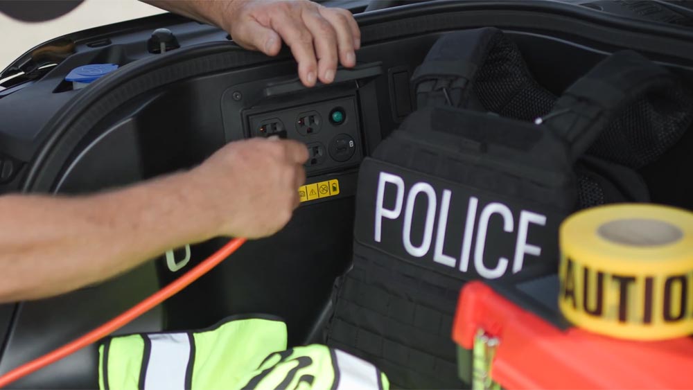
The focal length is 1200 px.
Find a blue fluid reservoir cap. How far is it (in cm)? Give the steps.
Location: (90, 73)
Endpoints: (65, 78), (117, 66)
Size in the image = sqrt((117 - 65)^2 + (78 - 66)^2) = 53 px
True size ≈ 6.9 cm
Depth = focal length * true size / size in the image = 1200 * 6.9 / 53 = 156.2 cm
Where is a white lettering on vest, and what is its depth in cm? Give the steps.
Location: (442, 227)
Endpoints: (375, 202), (540, 253)
Size in the image = sqrt((540 - 375)^2 + (253 - 202)^2) = 173 px
True size ≈ 18.4 cm
Depth = focal length * true size / size in the image = 1200 * 18.4 / 173 = 127.6 cm
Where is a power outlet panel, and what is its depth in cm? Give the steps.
Location: (317, 131)
Endpoints: (247, 116), (360, 141)
Size in the image = sqrt((360 - 247)^2 + (141 - 116)^2) = 116 px
True size ≈ 13.9 cm
Depth = focal length * true size / size in the image = 1200 * 13.9 / 116 = 143.8 cm
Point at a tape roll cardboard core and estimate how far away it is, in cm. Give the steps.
Location: (640, 232)
Endpoints: (597, 231), (682, 234)
Size in the image = sqrt((682 - 597)^2 + (234 - 231)^2) = 85 px
True size ≈ 7.4 cm
Depth = focal length * true size / size in the image = 1200 * 7.4 / 85 = 104.5 cm
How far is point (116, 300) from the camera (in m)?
1.409
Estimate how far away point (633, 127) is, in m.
1.306
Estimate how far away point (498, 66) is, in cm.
139.7
